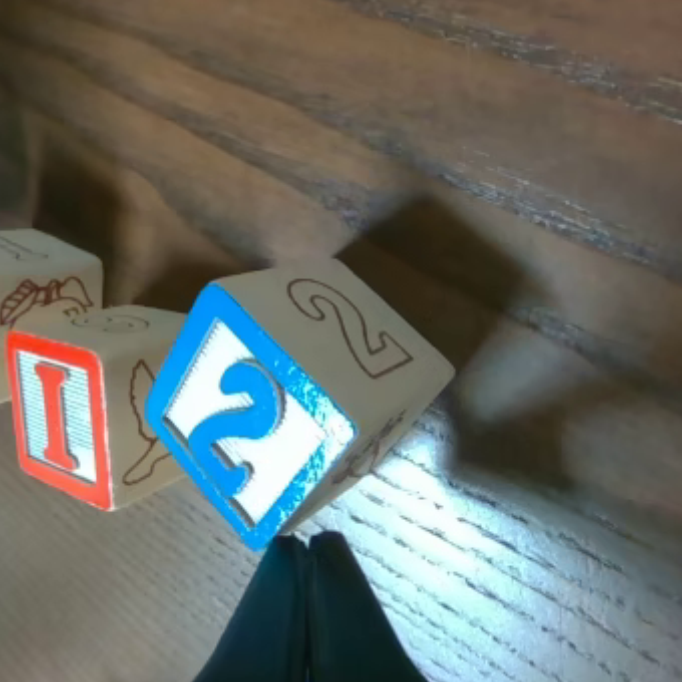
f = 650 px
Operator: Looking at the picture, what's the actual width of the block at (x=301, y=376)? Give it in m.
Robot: 0.040 m
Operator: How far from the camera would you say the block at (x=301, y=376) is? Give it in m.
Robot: 0.082 m
